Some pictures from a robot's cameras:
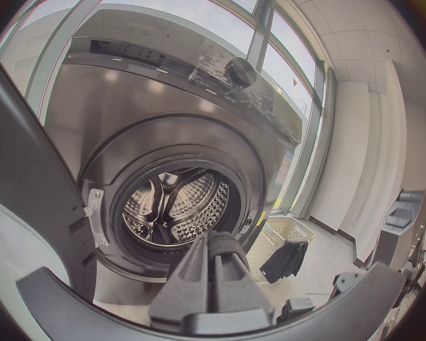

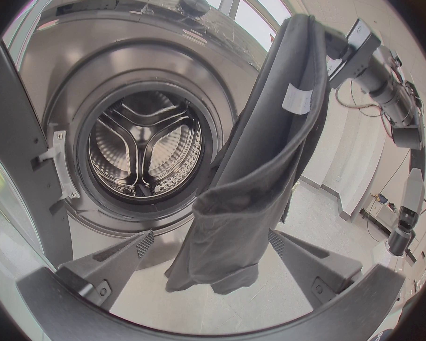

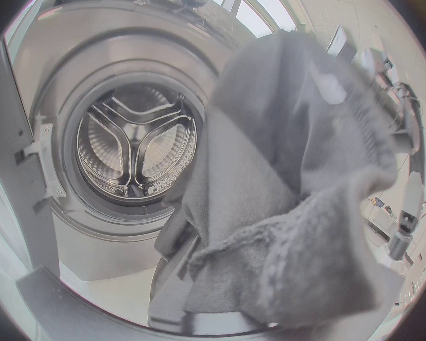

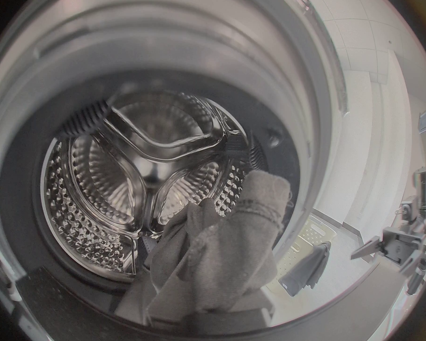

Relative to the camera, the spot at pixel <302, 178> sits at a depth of 0.123 metres.
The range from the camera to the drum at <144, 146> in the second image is 0.457 metres.
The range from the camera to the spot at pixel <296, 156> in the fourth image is 0.096 metres.
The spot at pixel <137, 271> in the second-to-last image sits 0.335 metres from the camera.
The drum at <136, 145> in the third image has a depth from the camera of 0.427 metres.
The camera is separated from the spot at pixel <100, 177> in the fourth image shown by 0.258 metres.
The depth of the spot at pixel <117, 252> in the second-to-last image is 0.244 metres.
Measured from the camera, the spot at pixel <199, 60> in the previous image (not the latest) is 0.181 metres away.
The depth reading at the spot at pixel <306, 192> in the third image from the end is 1.577 metres.
